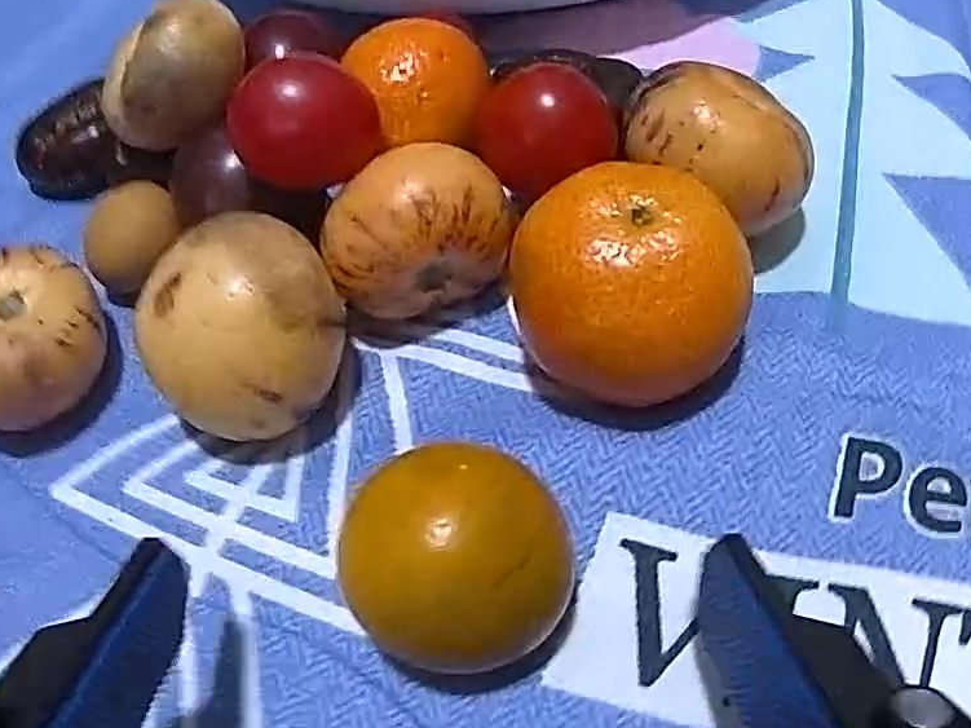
Q: gripper aperture needed for the small red tomato at <300, 118>?
A) 0.9 cm
B) 1.7 cm
C) 0.5 cm
D) 3.1 cm
A: D
Q: Tell me the distance from the viewpoint to the tan fruit at <710, 123>.
A) 15.6 cm
B) 8.7 cm
C) 50.2 cm
D) 27.9 cm
A: A
